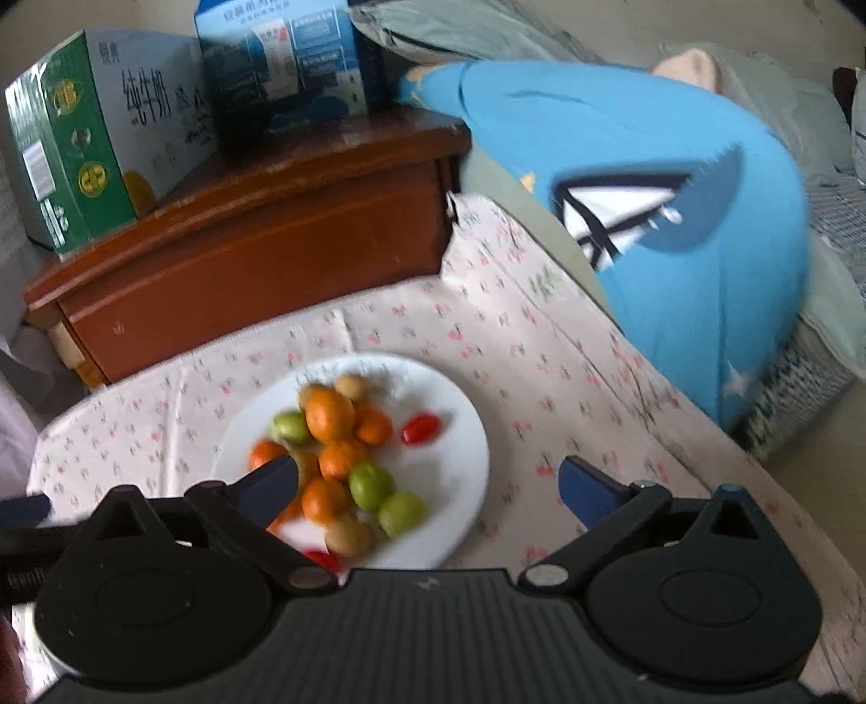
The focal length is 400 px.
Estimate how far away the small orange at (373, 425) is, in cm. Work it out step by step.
True size: about 2.6 cm
Edges: (371, 445), (375, 407)
Size in pixels = sqrt((375 - 371)^2 + (445 - 407)^2) = 38 px
Distance from the camera = focal length * true size / size in pixels = 400 * 2.6 / 38 = 27.4 cm
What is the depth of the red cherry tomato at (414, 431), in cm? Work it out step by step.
True size: about 3.1 cm
Edges: (400, 437), (441, 420)
Size in pixels = sqrt((441 - 400)^2 + (437 - 420)^2) = 44 px
Distance from the camera = focal length * true size / size in pixels = 400 * 3.1 / 44 = 28.2 cm
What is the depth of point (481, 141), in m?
0.312
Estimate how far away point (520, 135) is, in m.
0.250
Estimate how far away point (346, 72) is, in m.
0.411
